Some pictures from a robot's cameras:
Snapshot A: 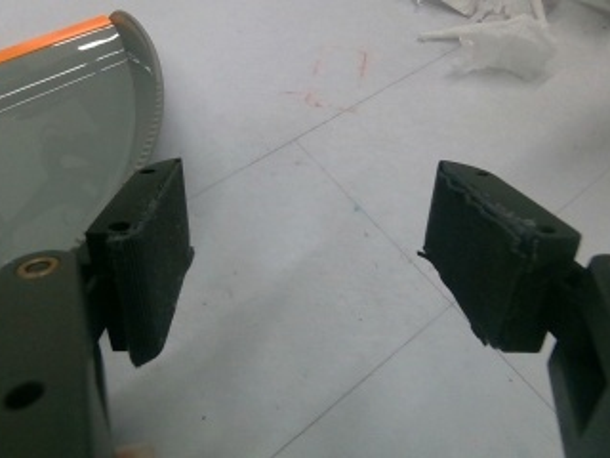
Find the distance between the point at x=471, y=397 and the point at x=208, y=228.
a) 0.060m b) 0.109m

b

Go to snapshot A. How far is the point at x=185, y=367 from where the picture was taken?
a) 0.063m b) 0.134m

b

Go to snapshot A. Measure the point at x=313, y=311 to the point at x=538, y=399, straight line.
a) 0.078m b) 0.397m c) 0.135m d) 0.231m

a

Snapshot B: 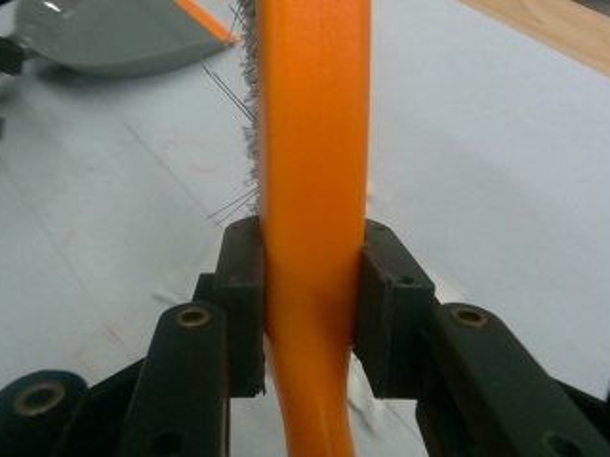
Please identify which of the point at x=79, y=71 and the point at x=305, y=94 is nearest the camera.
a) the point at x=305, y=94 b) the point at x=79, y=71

a

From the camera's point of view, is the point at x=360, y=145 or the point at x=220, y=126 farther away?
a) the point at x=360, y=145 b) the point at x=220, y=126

b

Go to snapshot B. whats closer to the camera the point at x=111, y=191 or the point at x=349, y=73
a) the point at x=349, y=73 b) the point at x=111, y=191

a

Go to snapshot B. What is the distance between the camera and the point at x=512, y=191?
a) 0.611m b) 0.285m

b

